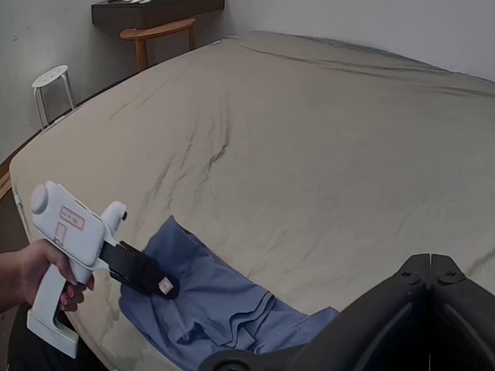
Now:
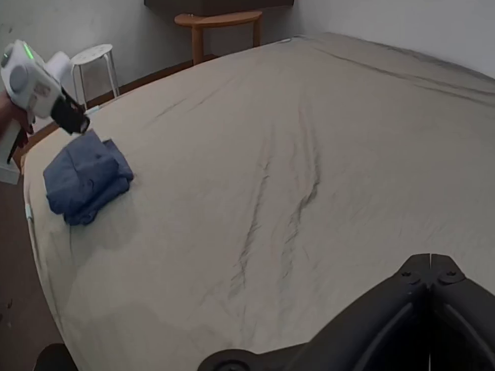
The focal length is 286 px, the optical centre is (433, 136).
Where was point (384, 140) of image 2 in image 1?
[283, 112]
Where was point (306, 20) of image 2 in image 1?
[236, 22]
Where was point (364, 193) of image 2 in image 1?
[259, 150]
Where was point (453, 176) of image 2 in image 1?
[335, 134]
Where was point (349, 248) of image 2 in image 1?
[241, 186]
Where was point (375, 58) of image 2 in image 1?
[293, 49]
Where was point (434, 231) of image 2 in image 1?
[308, 172]
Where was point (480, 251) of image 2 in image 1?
[343, 185]
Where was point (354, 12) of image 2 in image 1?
[276, 10]
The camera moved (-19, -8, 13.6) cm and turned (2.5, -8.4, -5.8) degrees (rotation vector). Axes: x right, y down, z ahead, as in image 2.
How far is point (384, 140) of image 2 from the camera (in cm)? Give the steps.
Match in image 1: (283, 112)
Lens distortion: too large to triangulate
Depth by eye ≈ 66.7 cm
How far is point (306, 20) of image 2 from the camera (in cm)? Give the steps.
Match in image 1: (236, 22)
Lens distortion: too large to triangulate
Depth by eye ≈ 146.4 cm
